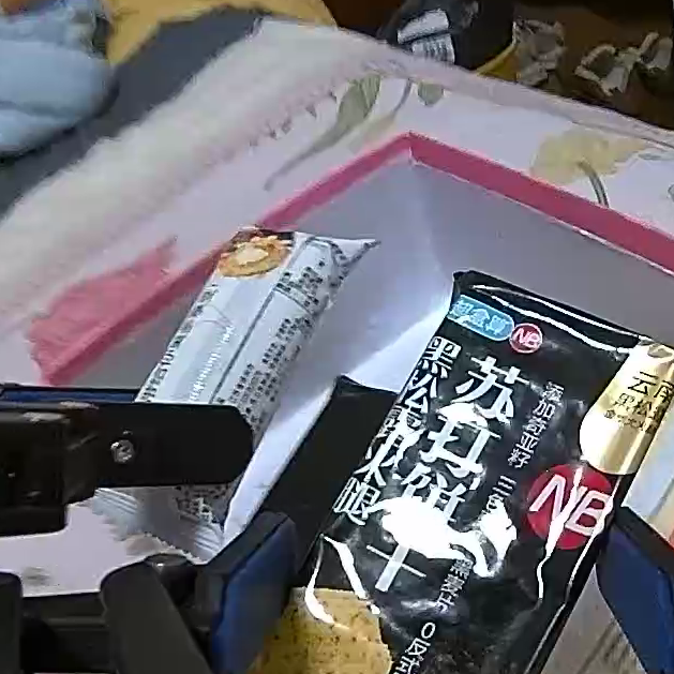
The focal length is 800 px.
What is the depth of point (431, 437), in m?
0.154
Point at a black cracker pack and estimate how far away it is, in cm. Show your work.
Location: (454, 552)
Edge pixels: (349, 478), (572, 599)
Span in the image = √((572 - 349)² + (599 - 478)²) = 254 px
Actual span ≈ 4.8 cm
Distance from the camera = focal length × actual span / span in the image = 800 × 4.8 / 254 = 15.1 cm
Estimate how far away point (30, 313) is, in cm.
55.7
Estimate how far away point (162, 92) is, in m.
0.775
